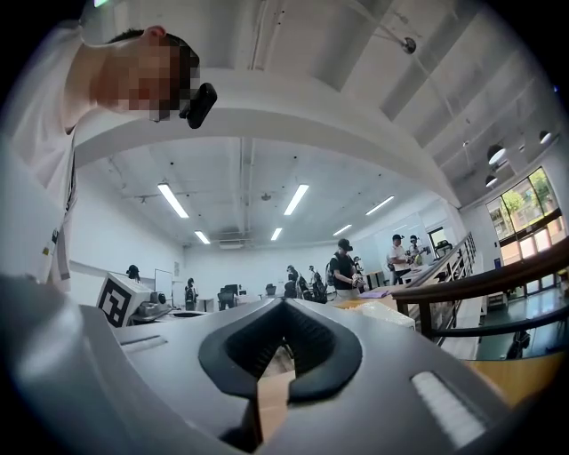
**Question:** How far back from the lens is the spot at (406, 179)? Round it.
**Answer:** Somewhere near 11 ft.

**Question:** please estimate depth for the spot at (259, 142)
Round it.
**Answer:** 7 ft from the camera.

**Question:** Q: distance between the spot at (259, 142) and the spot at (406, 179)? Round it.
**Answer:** They're about 15 ft apart.

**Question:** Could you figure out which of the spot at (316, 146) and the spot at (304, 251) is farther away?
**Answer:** The spot at (304, 251), by depth.

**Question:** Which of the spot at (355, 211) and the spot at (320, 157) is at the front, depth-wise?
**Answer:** The spot at (320, 157) is nearer.

